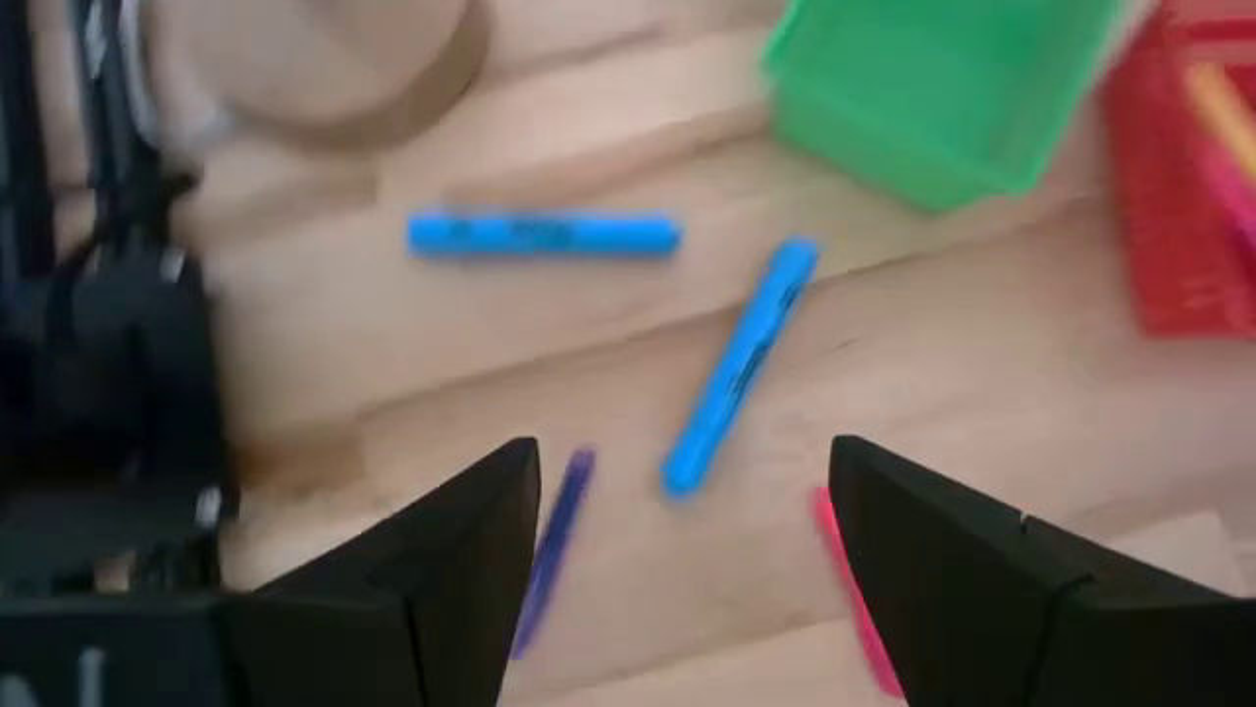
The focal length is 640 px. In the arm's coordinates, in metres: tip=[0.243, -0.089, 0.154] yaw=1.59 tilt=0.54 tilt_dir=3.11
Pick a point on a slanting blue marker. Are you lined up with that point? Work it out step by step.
Slanting blue marker: pixel (736, 374)
Spot straight below the gripper: (646, 478)
Error right in the image ≈ 0.037 m
Error up in the image ≈ 0.042 m
Image right, in the arm's axes = (cos(yaw), sin(yaw)) = (cos(1.59), sin(1.59)) = (-0.019, 1.000)
Image up, in the arm's axes = (-sin(yaw), cos(yaw)) = (-1.000, -0.019)
Move = error right × image right + error up × image up = 0.037 × (-0.019, 1.000) + 0.042 × (-1.000, -0.019) = (-0.043, 0.036) m
Goal = tip + move = (0.243, -0.089) + (-0.043, 0.036) = (0.200, -0.053) m
Length of the move = √((-0.043)² + 0.036²) = 0.056 m
Lined up (within 0.02 m)? 0.056 ≥ 0.02, so no
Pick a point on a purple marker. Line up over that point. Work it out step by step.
Purple marker: pixel (556, 521)
Spot straight below the gripper: (646, 478)
Error right in the image ≈ -0.039 m
Error up in the image ≈ -0.018 m
Image right, in the arm's axes = (cos(yaw), sin(yaw)) = (cos(1.59), sin(1.59)) = (-0.019, 1.000)
Image up, in the arm's axes = (-sin(yaw), cos(yaw)) = (-1.000, -0.019)
Move = error right × image right + error up × image up = -0.039 × (-0.019, 1.000) + (-0.018) × (-1.000, -0.019) = (0.019, -0.039) m
Goal = tip + move = (0.243, -0.089) + (0.019, -0.039) = (0.262, -0.128) m
Length of the move = √(0.019² + (-0.039)²) = 0.043 m
Already lined up (within 0.02 m)? 0.043 ≥ 0.02, so no
